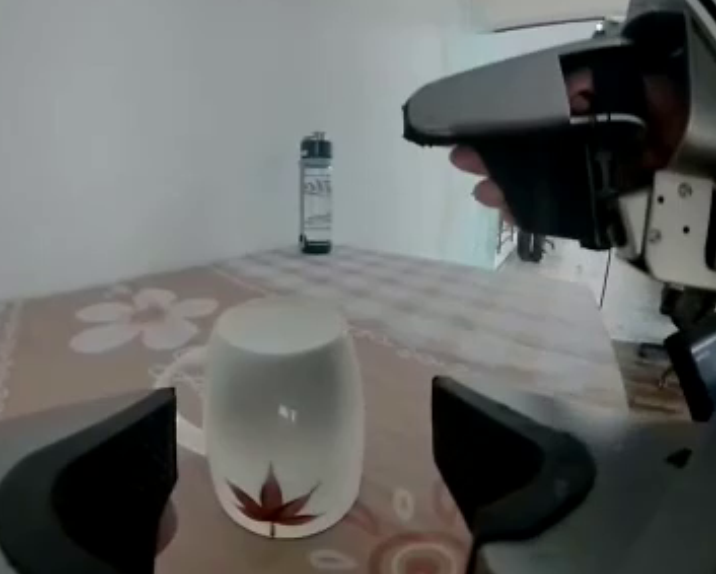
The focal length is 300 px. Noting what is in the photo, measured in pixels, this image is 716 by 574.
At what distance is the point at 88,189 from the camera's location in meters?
0.33

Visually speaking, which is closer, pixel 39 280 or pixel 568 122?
pixel 568 122

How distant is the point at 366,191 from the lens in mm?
907

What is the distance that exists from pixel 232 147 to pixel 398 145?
0.67m

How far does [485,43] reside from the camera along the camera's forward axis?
169.8 centimetres

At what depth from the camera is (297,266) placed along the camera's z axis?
0.55m

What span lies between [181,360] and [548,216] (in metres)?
0.29

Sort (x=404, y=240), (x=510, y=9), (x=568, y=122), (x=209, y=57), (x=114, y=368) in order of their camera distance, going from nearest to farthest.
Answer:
(x=568, y=122) < (x=114, y=368) < (x=209, y=57) < (x=404, y=240) < (x=510, y=9)

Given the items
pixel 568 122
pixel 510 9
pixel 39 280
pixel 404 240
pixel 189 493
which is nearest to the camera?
pixel 568 122

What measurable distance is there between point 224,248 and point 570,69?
1.916 feet

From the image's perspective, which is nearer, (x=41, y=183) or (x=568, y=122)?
(x=568, y=122)

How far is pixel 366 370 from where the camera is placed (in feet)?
0.86

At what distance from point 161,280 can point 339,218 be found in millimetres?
517

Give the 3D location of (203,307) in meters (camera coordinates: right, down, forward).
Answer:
(-0.191, 0.030, 0.355)

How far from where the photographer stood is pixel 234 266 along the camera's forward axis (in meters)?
0.53

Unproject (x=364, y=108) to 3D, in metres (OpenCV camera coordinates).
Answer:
(0.031, -0.529, 0.816)

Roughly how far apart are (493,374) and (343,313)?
17.9 cm

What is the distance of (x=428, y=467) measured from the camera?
17.0 centimetres

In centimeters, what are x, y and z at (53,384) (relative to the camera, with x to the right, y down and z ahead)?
(-23.8, 9.2, 17.5)

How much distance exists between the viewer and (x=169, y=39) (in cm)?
34.9

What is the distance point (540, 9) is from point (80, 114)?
2778mm

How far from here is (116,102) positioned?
32.4cm
